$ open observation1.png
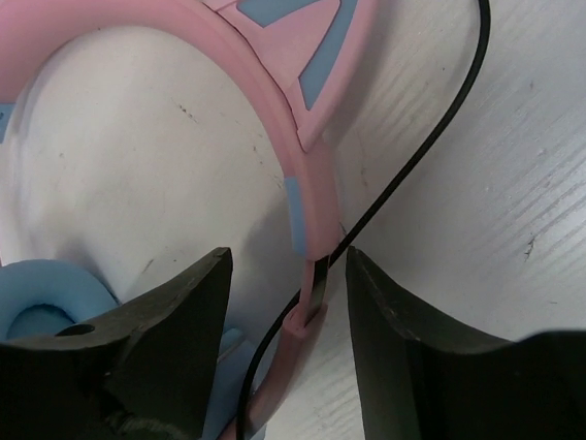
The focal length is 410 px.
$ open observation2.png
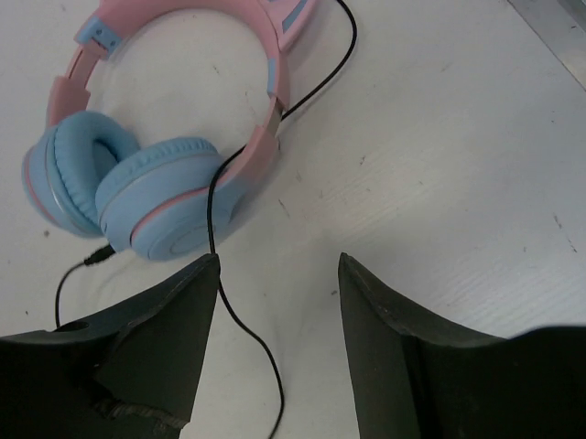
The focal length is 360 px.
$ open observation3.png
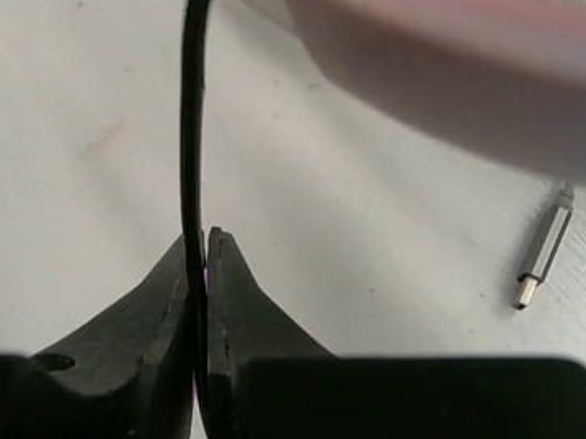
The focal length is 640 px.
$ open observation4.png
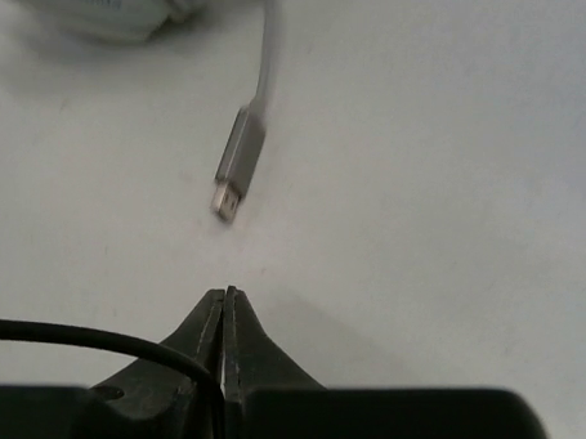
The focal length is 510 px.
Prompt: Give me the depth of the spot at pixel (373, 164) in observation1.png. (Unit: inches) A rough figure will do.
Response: ~5 inches

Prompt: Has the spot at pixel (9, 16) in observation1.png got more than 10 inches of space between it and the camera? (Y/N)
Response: N

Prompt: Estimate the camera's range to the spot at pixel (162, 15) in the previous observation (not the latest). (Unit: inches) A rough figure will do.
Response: ~13 inches

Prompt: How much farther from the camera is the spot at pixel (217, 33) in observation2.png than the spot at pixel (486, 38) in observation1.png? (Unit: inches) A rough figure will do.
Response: 6 inches

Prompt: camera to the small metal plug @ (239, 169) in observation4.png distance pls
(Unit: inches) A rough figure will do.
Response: ~8 inches

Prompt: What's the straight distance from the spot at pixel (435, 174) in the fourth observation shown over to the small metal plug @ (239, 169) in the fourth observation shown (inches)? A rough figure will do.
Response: ~3 inches

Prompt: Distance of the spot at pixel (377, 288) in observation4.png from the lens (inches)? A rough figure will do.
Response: ~7 inches

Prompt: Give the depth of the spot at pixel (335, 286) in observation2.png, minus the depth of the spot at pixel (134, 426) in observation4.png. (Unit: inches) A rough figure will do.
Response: 8 inches

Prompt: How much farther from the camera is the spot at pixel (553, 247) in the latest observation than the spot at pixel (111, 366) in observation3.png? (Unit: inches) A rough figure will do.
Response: 4 inches

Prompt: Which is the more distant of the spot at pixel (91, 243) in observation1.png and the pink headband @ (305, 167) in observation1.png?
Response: the spot at pixel (91, 243) in observation1.png

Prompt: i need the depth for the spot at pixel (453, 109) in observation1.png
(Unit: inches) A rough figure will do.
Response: ~5 inches

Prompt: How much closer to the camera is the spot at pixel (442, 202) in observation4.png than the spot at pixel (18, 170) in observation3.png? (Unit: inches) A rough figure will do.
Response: 5 inches

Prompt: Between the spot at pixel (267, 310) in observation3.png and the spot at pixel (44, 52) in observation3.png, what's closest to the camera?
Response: the spot at pixel (267, 310) in observation3.png

